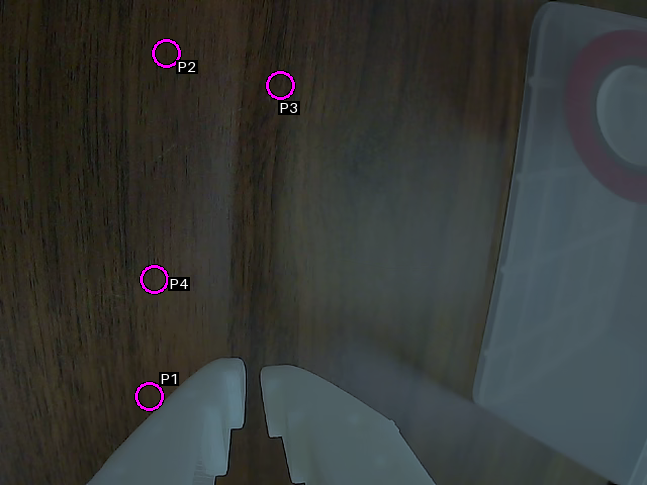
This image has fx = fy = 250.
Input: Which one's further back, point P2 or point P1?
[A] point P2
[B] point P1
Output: [B]
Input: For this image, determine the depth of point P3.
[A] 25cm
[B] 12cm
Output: [B]
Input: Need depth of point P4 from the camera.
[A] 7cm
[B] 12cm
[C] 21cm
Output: [B]
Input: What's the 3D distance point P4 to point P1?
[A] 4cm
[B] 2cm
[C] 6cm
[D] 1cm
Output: [C]
